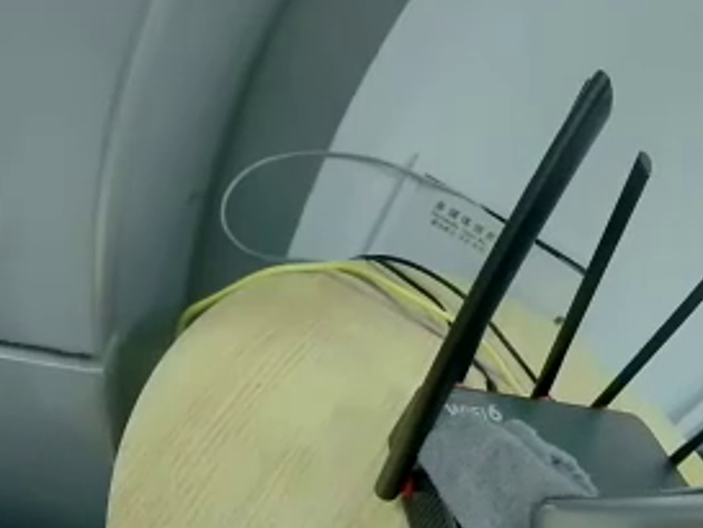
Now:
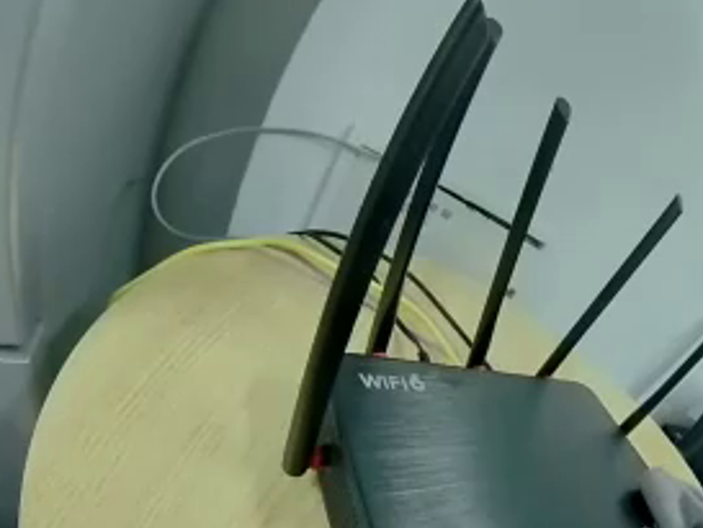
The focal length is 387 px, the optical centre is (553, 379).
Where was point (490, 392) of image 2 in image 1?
[555, 423]
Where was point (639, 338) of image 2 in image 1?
[678, 367]
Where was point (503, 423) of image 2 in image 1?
[566, 452]
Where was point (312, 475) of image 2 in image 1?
[400, 499]
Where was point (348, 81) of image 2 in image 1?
[415, 111]
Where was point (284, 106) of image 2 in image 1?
[351, 131]
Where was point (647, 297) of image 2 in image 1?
[688, 327]
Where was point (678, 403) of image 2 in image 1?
out of view
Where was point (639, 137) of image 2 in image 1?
[688, 174]
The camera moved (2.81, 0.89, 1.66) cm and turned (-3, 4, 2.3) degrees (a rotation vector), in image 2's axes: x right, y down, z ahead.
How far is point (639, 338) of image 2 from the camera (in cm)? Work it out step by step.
Same point in image 1: (678, 367)
Lens distortion: small
With the camera's turn undone = (678, 367) rotated by (3, -4, -2.3) degrees = (648, 343)
Shift in x = 648 - 639 = 9 px, too small to triangulate
Depth by eye ≈ 83.9 cm
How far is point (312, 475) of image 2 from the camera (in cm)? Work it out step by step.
Same point in image 1: (400, 499)
Lens distortion: too large to triangulate
Depth by eye ≈ 18.6 cm
